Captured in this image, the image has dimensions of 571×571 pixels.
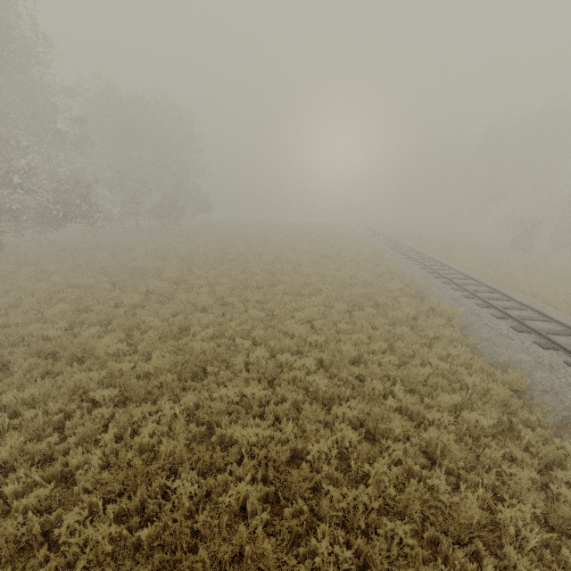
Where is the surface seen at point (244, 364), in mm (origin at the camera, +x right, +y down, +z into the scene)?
(-1245, 2422, 8758)

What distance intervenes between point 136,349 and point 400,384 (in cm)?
817

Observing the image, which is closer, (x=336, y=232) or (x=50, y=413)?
(x=50, y=413)

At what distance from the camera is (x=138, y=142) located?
101 ft

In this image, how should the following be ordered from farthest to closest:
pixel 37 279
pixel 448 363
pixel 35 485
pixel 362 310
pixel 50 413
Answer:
pixel 37 279, pixel 362 310, pixel 448 363, pixel 50 413, pixel 35 485

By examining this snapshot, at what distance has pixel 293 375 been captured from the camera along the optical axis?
8070 millimetres

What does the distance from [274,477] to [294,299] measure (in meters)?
9.32

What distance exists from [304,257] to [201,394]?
1599cm

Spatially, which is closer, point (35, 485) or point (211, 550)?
point (211, 550)

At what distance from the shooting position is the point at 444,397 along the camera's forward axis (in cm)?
677

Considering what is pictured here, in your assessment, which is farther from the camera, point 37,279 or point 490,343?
point 37,279

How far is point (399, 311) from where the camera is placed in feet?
38.2

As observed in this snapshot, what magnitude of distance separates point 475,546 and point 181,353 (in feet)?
25.4

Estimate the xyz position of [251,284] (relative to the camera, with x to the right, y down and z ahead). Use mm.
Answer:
(-1915, -75, 15914)

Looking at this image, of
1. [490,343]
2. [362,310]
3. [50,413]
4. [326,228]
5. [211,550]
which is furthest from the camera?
[326,228]

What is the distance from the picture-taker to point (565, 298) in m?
15.3

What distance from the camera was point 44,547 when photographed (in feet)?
13.0

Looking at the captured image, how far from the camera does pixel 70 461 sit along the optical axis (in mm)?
5055

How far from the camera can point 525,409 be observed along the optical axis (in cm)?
683

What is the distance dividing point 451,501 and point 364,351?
4.70 metres

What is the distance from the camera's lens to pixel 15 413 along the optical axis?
6.56 m
